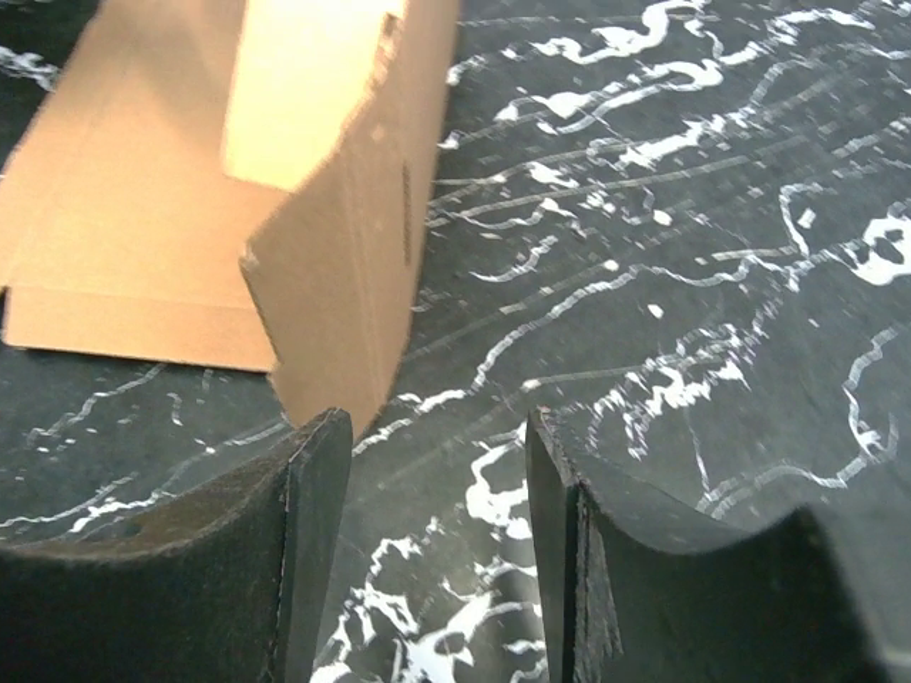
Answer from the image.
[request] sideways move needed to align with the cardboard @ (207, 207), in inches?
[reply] 4.1 in left
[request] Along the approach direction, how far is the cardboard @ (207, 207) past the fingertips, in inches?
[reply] ~5.4 in
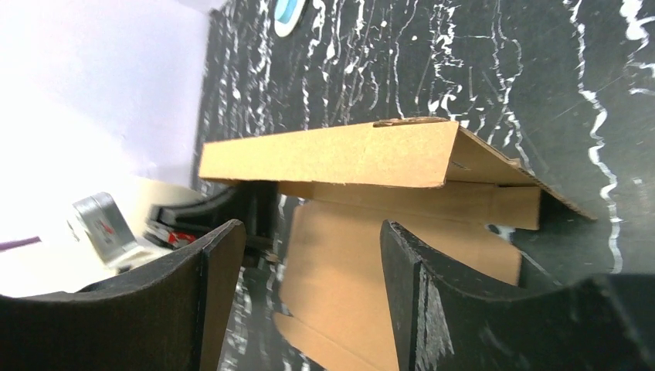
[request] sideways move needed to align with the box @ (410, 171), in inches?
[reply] 1.5 in right
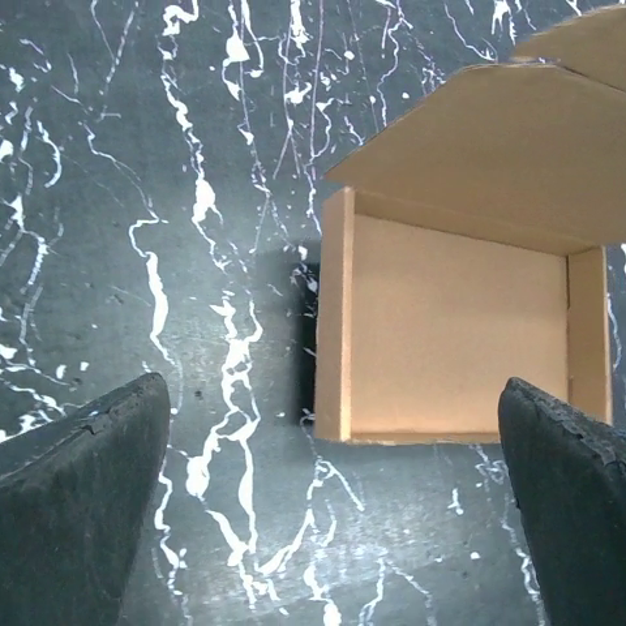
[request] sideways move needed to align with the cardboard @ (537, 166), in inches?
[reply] 3.5 in right
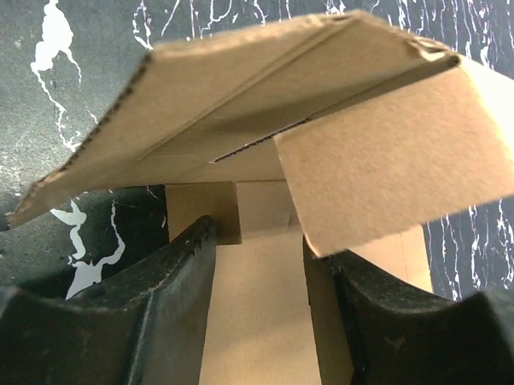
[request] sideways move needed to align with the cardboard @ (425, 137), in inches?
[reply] 1.3 in right
